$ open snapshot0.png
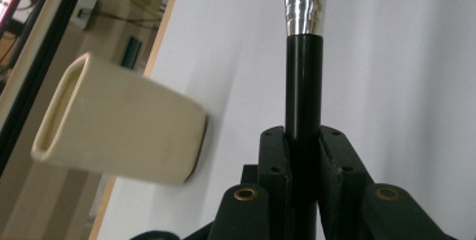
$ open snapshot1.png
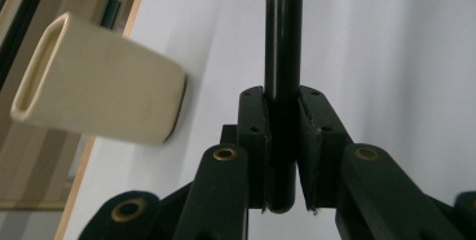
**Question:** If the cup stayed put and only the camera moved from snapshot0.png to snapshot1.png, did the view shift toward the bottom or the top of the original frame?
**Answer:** the bottom

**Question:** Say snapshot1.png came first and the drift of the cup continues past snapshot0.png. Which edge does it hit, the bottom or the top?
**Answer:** the bottom

